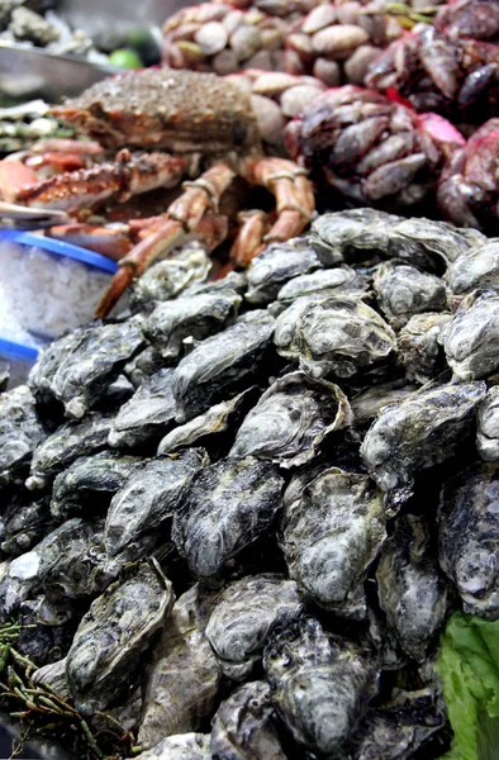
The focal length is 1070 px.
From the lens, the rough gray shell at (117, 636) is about 63 cm away.
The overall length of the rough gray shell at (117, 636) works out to 10 cm.
